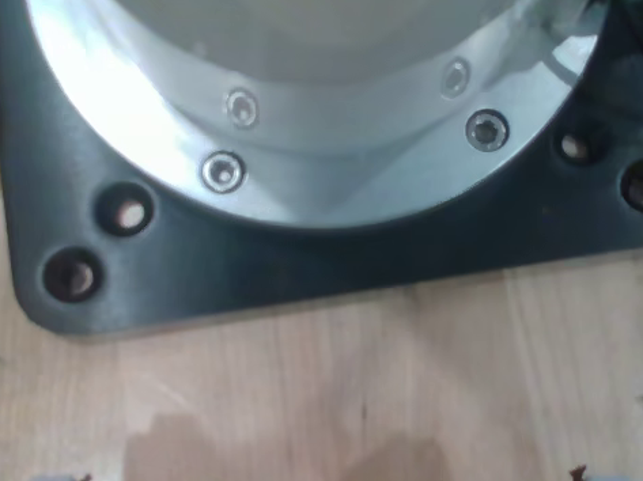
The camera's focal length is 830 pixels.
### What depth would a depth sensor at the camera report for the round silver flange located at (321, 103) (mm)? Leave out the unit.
151

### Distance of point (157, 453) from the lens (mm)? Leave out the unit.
173

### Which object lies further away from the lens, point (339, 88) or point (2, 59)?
point (2, 59)

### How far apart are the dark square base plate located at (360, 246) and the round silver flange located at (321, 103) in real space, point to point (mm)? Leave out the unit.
36

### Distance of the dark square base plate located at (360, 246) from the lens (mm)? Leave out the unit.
174

